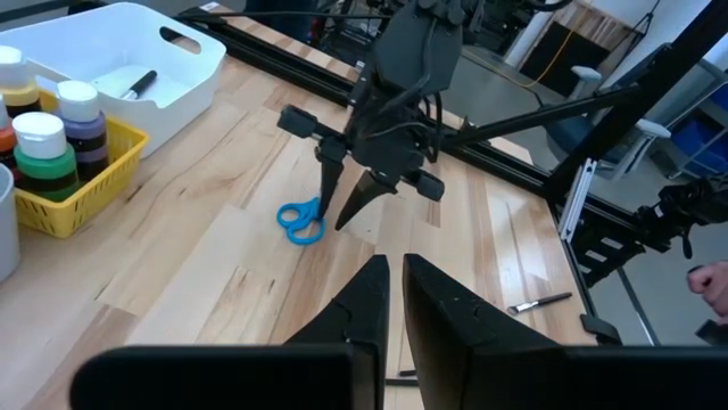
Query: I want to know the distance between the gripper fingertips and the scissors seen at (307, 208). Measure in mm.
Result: 336 mm from the fingertips.
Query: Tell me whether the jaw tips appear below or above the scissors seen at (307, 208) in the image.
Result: The jaw tips appear below the scissors seen at (307, 208) in the image.
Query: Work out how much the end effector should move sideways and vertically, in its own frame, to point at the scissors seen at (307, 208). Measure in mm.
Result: Move 80 mm left and 94 mm down.
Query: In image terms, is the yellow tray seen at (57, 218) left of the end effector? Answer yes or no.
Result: yes
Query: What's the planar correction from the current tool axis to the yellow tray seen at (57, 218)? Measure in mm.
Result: You'd move 247 mm left and 47 mm down.
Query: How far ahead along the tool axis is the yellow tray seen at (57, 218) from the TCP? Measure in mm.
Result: Roughly 162 mm ahead of the tips.
